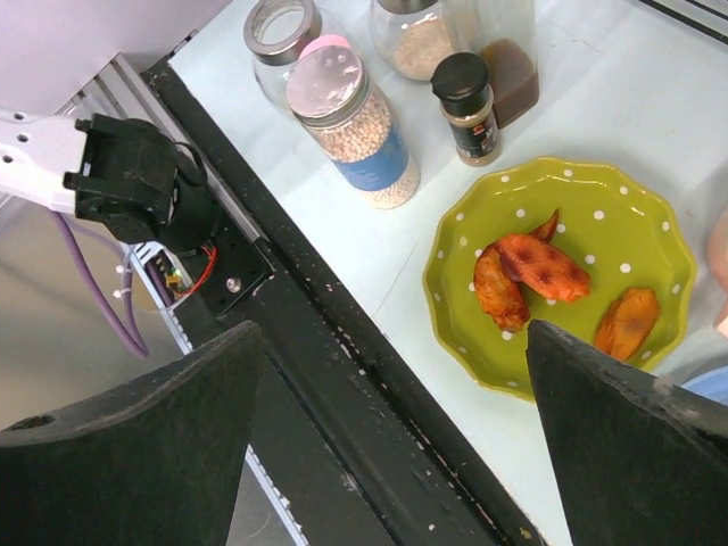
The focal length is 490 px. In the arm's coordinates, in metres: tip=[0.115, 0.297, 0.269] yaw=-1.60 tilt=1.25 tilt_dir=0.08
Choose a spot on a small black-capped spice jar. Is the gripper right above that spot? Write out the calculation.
Small black-capped spice jar: pixel (461, 74)
Where the gripper would land: (503, 403)
Error right in the picture: about 0.002 m
Error up in the picture: about 0.215 m
Picture right, in the arm's axes = (cos(yaw), sin(yaw)) = (cos(-1.60), sin(-1.60)) = (-0.029, -1.000)
Picture up, in the arm's axes = (-sin(yaw), cos(yaw)) = (1.000, -0.029)
Move = error right * picture right + error up * picture up = 0.002 * (-0.029, -1.000) + 0.215 * (1.000, -0.029) = (0.215, -0.008) m
New position = tip + move = (0.115, 0.297) + (0.215, -0.008) = (0.330, 0.289) m
Distance to move = sqrt(0.215^2 + (-0.008)^2) = 0.215 m
Lined up (within 0.02 m)? 0.215 >= 0.02, so no
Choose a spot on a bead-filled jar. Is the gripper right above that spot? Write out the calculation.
Bead-filled jar: pixel (337, 101)
Where the gripper would land: (503, 403)
Error right in the picture: about -0.072 m
Error up in the picture: about 0.178 m
Picture right, in the arm's axes = (cos(yaw), sin(yaw)) = (cos(-1.60), sin(-1.60)) = (-0.029, -1.000)
Picture up, in the arm's axes = (-sin(yaw), cos(yaw)) = (1.000, -0.029)
Move = error right * picture right + error up * picture up = -0.072 * (-0.029, -1.000) + 0.178 * (1.000, -0.029) = (0.180, 0.067) m
New position = tip + move = (0.115, 0.297) + (0.180, 0.067) = (0.295, 0.364) m
Distance to move = sqrt(0.180^2 + 0.067^2) = 0.192 m
Lined up (within 0.02 m)? 0.192 >= 0.02, so no
